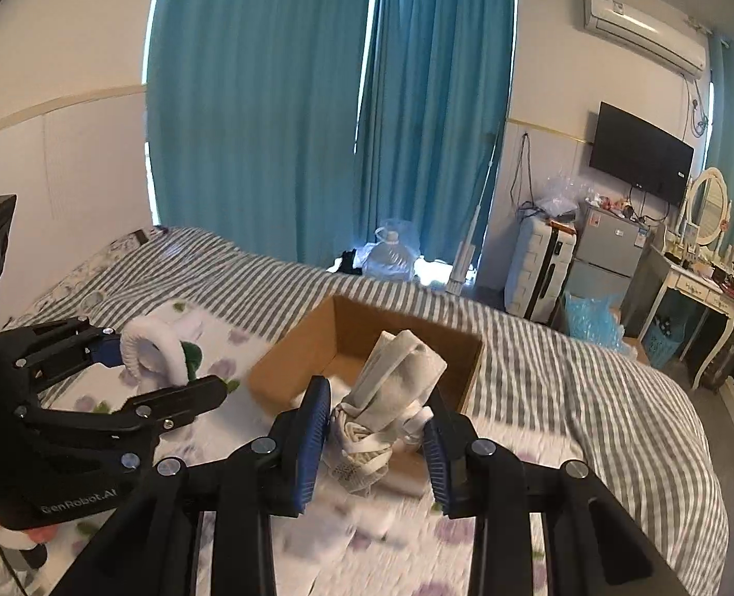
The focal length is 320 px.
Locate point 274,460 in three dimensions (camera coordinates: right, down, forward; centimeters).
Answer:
(-2.4, 4.2, 7.2)

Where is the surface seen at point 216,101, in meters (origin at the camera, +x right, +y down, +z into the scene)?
(-0.564, -0.731, 0.929)

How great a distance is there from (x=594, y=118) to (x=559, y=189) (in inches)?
22.61

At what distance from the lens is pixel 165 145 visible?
81.9 cm

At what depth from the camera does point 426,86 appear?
5.724 ft

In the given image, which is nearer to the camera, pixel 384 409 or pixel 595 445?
pixel 384 409

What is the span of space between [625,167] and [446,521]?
206.6 centimetres

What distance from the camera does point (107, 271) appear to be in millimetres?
653

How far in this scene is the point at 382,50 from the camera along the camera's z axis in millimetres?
1661

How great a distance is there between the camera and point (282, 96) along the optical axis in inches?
47.98

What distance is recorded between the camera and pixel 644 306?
141.9cm

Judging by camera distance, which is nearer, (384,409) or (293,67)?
(384,409)

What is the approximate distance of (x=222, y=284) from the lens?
2.097 feet

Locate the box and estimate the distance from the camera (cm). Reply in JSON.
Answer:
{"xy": [352, 332], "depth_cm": 46.9}

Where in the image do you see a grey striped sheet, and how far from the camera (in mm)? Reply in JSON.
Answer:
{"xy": [555, 369], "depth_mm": 490}

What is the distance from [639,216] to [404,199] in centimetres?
162.9

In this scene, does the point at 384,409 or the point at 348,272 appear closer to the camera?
the point at 384,409

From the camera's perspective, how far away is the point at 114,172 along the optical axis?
2.070ft

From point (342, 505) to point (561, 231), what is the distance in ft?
5.248
